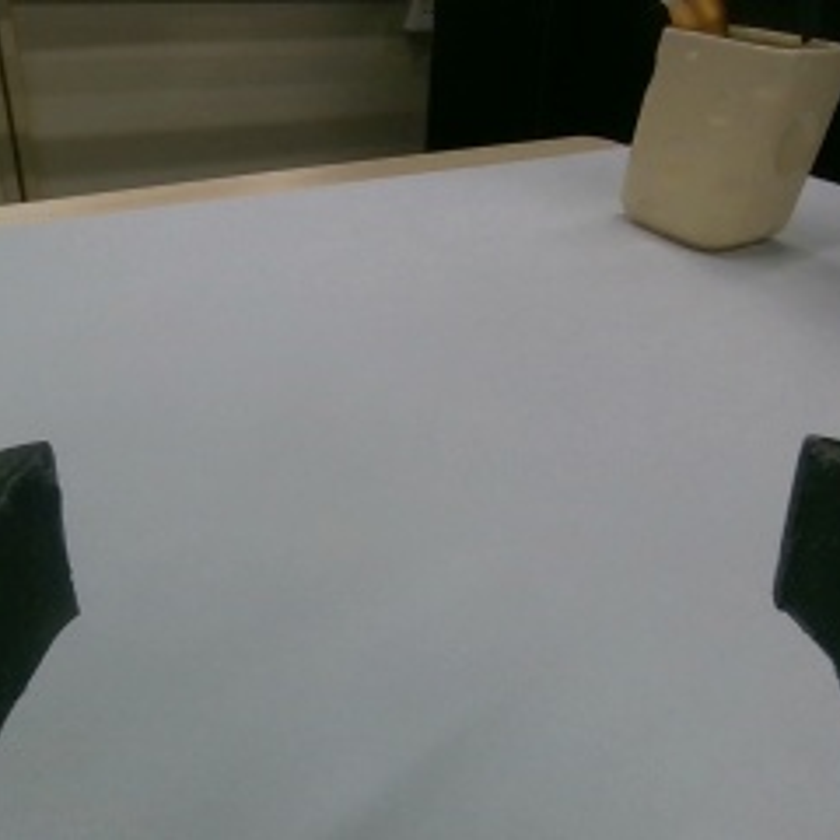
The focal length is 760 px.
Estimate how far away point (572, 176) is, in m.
0.553
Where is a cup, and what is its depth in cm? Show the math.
Location: (736, 131)
Edges: (646, 102), (814, 161)
Size in the image = sqrt((814 - 646)^2 + (161 - 102)^2) = 178 px
Real size: about 10.0 cm
Depth = focal length * real size / size in the image = 760 * 10.0 / 178 = 42.7 cm
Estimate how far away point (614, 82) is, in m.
1.293
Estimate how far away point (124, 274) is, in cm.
36.0
